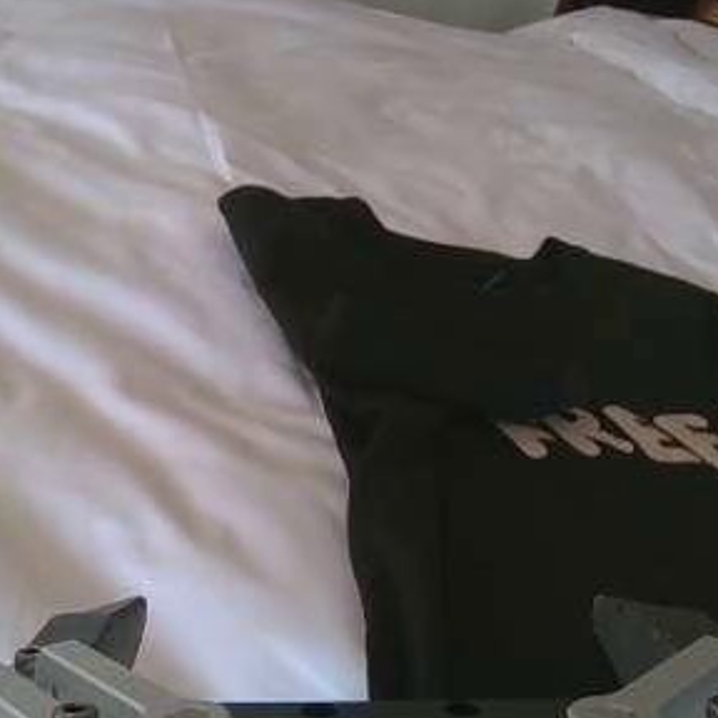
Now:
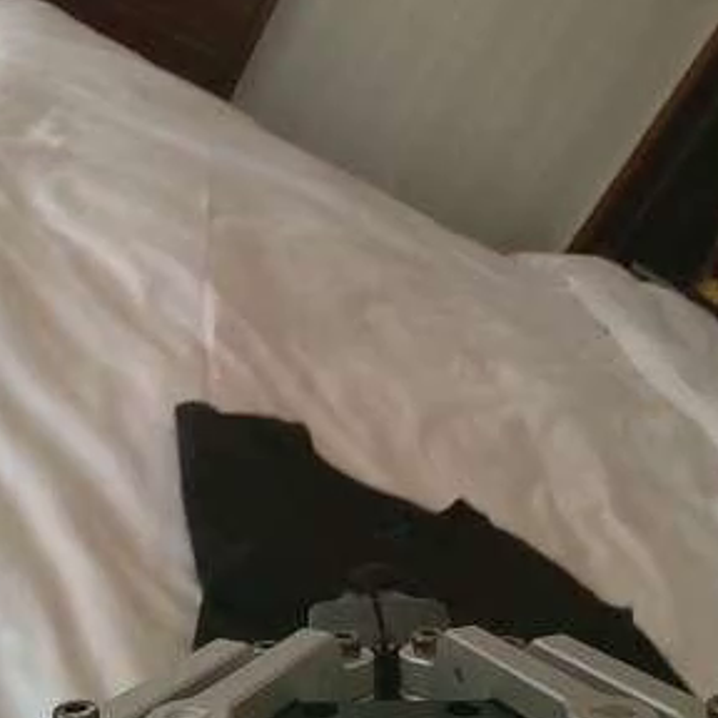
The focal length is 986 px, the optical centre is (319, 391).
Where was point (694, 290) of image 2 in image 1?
[703, 19]
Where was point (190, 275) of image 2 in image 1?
[180, 112]
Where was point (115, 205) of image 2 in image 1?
[73, 68]
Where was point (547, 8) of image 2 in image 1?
out of view
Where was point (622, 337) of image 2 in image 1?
[652, 75]
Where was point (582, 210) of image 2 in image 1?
out of view
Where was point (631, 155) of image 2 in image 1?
out of view
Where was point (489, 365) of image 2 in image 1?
[531, 128]
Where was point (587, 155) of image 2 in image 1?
out of view
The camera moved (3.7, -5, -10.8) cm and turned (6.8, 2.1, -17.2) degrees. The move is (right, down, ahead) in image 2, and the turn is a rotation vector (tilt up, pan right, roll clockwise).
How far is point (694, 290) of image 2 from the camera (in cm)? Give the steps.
Same point in image 1: (703, 19)
Lens distortion: small
With the camera's turn undone = (703, 19) rotated by (-6.8, -2.1, 17.2) degrees = (723, 268)
Parallax in x = 723 − 694 = 29 px
Pixels from centre = 723 − 319 = 404 px
Depth = (focal length × move right − pixels from centre × move ahead) / parallax = (986 × 3.7 − 404 × (-10.8)) / 29 = (3648.2 − (-4363.2)) / 29 = 8011.4 / 29 = 276.3 cm
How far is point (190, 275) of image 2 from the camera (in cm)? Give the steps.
Same point in image 1: (180, 112)
Lens distortion: small
With the camera's turn undone = (180, 112) rotated by (-6.8, -2.1, 17.2) degrees = (218, 199)
Parallax in y = 199 − 275 = -76 px
Pixels from centre = 199 − 391 = -192 px
Depth = (focal length × move down − pixels from centre × move ahead) / parallax = (986 × (-5) − (-192) × (-10.8)) / (-76) = (-4930 − 2073.6) / (-76) = -7003.6 / (-76) = 92.2 cm
